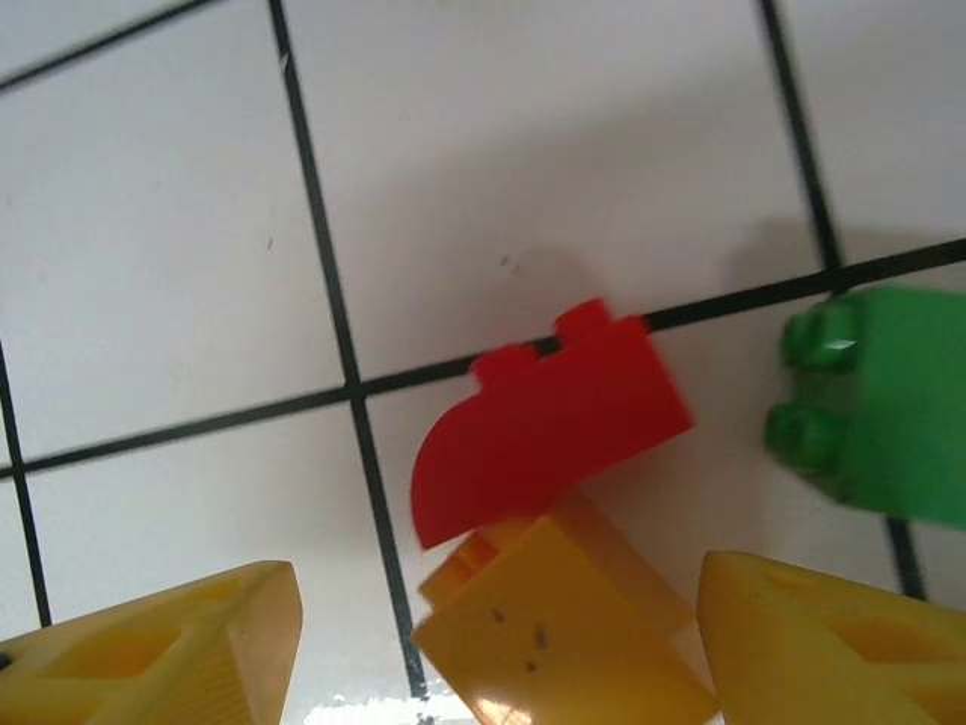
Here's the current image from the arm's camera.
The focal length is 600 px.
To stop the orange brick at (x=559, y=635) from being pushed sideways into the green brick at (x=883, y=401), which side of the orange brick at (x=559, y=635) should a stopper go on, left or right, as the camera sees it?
right

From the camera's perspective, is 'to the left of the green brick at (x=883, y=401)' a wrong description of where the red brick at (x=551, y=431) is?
no

